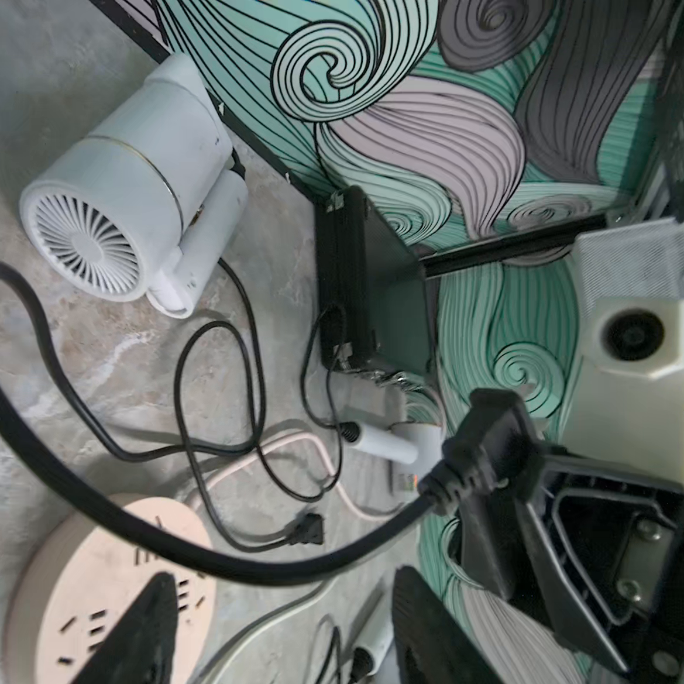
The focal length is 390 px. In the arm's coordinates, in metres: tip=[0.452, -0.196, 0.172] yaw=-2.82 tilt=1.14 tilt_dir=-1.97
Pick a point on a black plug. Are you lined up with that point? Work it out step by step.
Black plug: pixel (305, 532)
Spot straight below the gripper: (284, 581)
Gap right in the image ≈ 0.258 m
Gap up in the image ≈ -0.024 m (as if seen from straight overhead; perspective puts the point's pixel above the landing spot)
Image right, in the arm's axes = (cos(yaw), sin(yaw)) = (cos(-2.82), sin(-2.82)) = (-0.949, -0.316)
Image up, in the arm's axes = (-sin(yaw), cos(yaw)) = (0.316, -0.949)
Move = gap right × image right + gap up × image up = 0.258 × (-0.949, -0.316) + (-0.024) × (0.316, -0.949) = (-0.252, -0.059) m
New position = tip + move = (0.452, -0.196) + (-0.252, -0.059) = (0.200, -0.255) m
Distance to move = √((-0.252)² + (-0.059)²) = 0.259 m
Lined up (within 0.02 m)? 0.259 ≥ 0.02, so no
